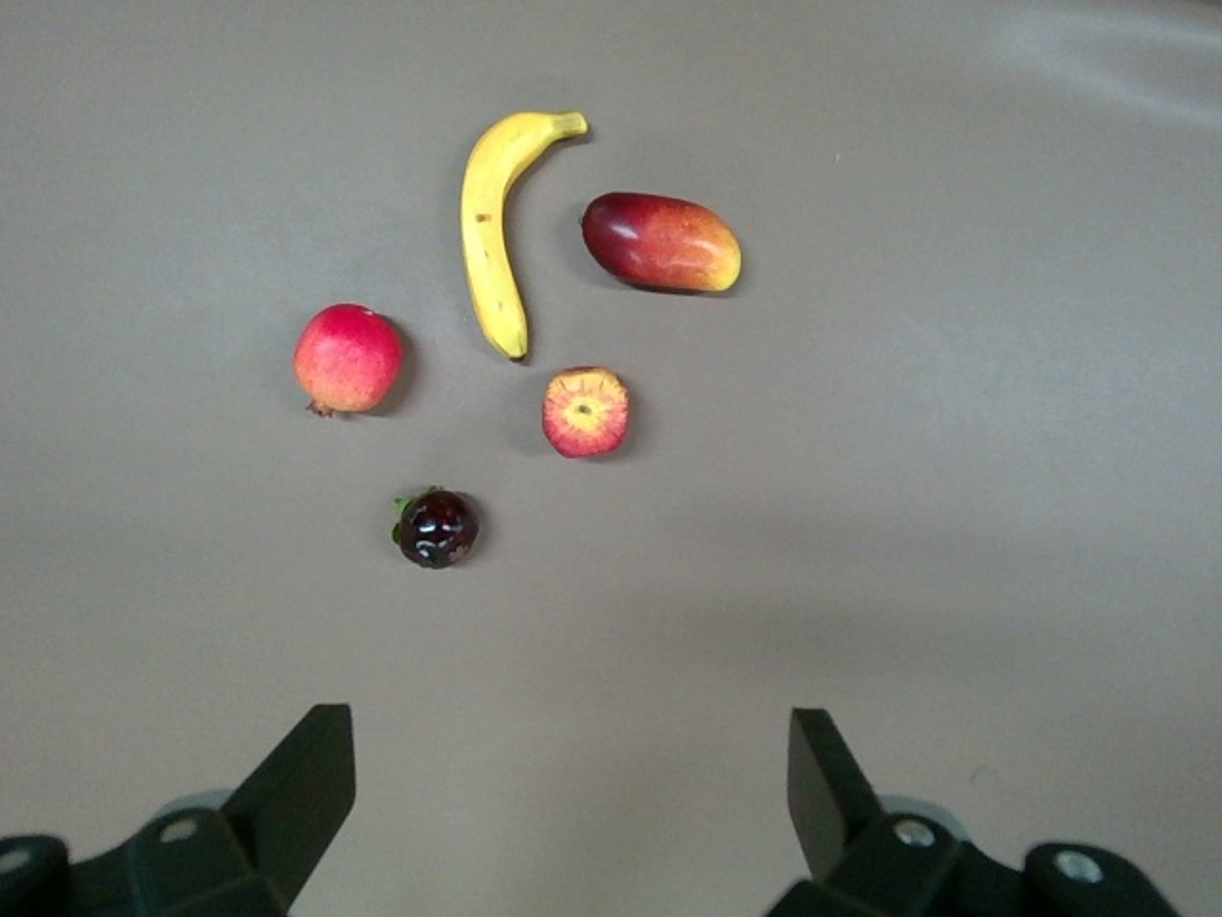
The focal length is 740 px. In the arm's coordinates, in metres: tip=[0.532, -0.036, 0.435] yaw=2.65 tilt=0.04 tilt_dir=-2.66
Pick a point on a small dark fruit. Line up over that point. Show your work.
Small dark fruit: pixel (434, 533)
Spot straight below the gripper: (593, 514)
Gap right in the image ≈ -0.119 m
Gap up in the image ≈ -0.007 m
Image right, in the arm's axes = (cos(yaw), sin(yaw)) = (cos(2.65), sin(2.65)) = (-0.882, 0.472)
Image up, in the arm's axes = (-sin(yaw), cos(yaw)) = (-0.472, -0.882)
Move = gap right × image right + gap up × image up = -0.119 × (-0.882, 0.472) + (-0.007) × (-0.472, -0.882) = (0.108, -0.050) m
New position = tip + move = (0.532, -0.036) + (0.108, -0.050) = (0.640, -0.086) m
Distance to move = √(0.108² + (-0.050)²) = 0.119 m
Lined up before the move (within 0.02 m)? 0.119 ≥ 0.02, so no
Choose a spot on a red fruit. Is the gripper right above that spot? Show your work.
Red fruit: pixel (350, 352)
Spot straight below the gripper: (593, 514)
Gap right in the image ≈ -0.169 m
Gap up in the image ≈ 0.127 m
Image right, in the arm's axes = (cos(yaw), sin(yaw)) = (cos(2.65), sin(2.65)) = (-0.882, 0.472)
Image up, in the arm's axes = (-sin(yaw), cos(yaw)) = (-0.472, -0.882)
Move = gap right × image right + gap up × image up = -0.169 × (-0.882, 0.472) + 0.127 × (-0.472, -0.882) = (0.089, -0.192) m
New position = tip + move = (0.532, -0.036) + (0.089, -0.192) = (0.621, -0.228) m
Distance to move = √(0.089² + (-0.192)²) = 0.212 m
Lined up (within 0.02 m)? 0.212 ≥ 0.02, so no
